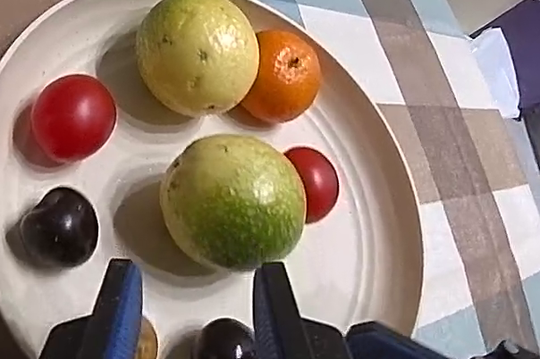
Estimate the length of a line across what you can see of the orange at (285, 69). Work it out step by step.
Actual size ≈ 5.0 cm
Endpoints: (272, 125), (295, 34)
Apparent size = √((295 - 272)² + (125 - 34)²) = 94 px
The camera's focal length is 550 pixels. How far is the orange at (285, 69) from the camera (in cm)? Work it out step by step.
Distance from the camera = focal length · actual size / apparent size = 550 · 5.0 / 94 = 29.3 cm
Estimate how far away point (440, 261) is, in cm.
33.9
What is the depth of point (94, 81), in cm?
22.8
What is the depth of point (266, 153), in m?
0.220
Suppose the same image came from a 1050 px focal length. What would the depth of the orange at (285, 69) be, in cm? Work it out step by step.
Distance from the camera = focal length · actual size / apparent size = 1050 · 5.0 / 94 = 55.9 cm
